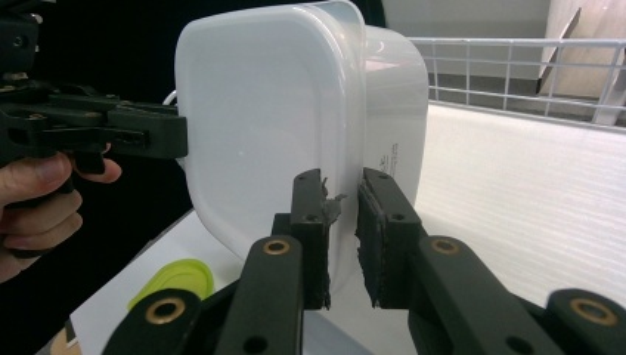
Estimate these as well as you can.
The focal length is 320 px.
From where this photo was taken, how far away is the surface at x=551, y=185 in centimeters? Roughly 17.4 centimetres.
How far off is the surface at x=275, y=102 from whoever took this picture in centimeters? Roughly 14.7 centimetres.
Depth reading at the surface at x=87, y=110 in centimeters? Roughly 19.2 centimetres.
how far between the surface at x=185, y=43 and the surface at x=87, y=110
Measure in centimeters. Roughly 7.5 centimetres.
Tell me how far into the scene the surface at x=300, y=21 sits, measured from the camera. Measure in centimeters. Roughly 11.1 centimetres.
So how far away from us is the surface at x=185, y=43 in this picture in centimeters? Roughly 17.8 centimetres.
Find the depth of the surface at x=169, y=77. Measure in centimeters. Roughly 106.1 centimetres.
